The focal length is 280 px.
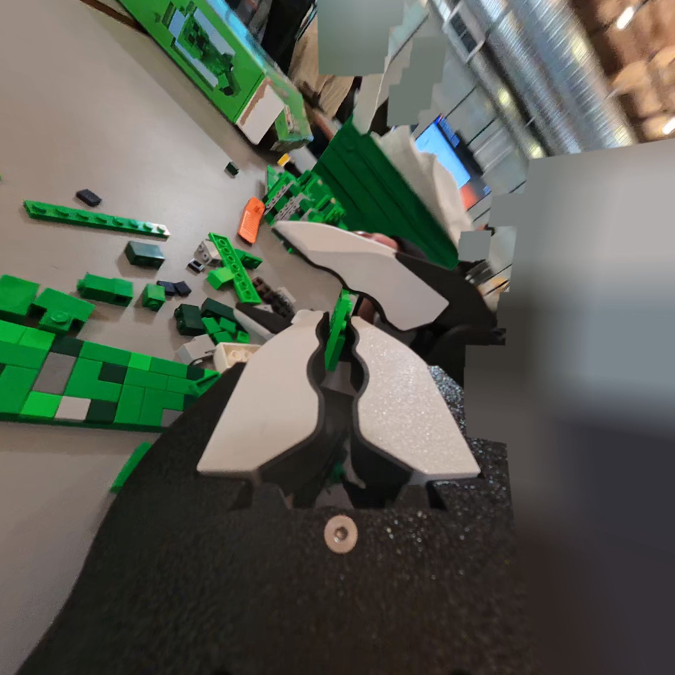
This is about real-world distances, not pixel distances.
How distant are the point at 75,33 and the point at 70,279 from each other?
27.1 cm

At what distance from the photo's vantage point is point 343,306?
0.123m

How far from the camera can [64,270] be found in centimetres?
12.7

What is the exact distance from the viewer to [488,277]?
421.1 cm

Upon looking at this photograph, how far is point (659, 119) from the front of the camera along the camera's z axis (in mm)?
3225

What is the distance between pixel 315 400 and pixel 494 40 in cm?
575.7

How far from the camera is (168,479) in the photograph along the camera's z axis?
0.062 meters

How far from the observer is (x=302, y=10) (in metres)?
1.410

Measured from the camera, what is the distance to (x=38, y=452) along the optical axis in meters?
0.091

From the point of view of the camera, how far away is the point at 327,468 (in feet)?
0.566

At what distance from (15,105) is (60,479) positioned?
0.205 m

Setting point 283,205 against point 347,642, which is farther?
point 283,205

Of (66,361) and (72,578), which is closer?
(72,578)

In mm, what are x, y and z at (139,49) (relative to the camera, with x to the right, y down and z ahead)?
(-217, -315, 310)

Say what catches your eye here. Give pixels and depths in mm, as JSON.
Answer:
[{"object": "long strip", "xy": [95, 219], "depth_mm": 149}, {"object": "table", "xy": [109, 128], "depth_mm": 203}, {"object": "box", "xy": [219, 62], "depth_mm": 355}, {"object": "mosaic panel", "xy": [87, 380], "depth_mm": 106}]

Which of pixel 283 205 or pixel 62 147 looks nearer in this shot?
pixel 62 147

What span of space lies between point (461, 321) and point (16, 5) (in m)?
0.375

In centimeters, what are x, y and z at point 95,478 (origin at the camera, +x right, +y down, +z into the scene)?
(-8.3, 4.9, 9.8)
